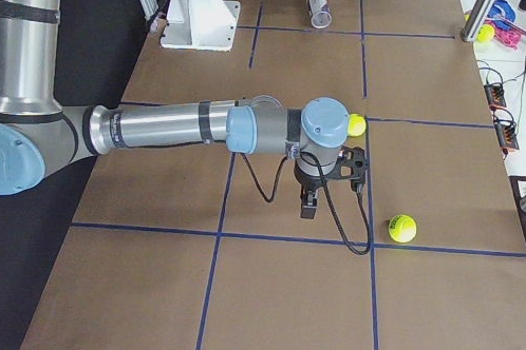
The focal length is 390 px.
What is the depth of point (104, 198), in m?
1.08
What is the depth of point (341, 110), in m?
0.60
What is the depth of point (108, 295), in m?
0.94
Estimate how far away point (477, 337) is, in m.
0.89
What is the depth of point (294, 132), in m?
0.61
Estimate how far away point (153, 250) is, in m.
1.00
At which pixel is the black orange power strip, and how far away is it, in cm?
(507, 135), 128.1 cm
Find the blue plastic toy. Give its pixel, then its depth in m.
(502, 8), 1.684 m
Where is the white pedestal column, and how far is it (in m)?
(196, 18), 1.369 m
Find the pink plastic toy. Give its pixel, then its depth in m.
(504, 35), 1.573 m
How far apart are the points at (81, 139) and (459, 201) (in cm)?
93.5
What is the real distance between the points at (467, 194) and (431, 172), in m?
0.11
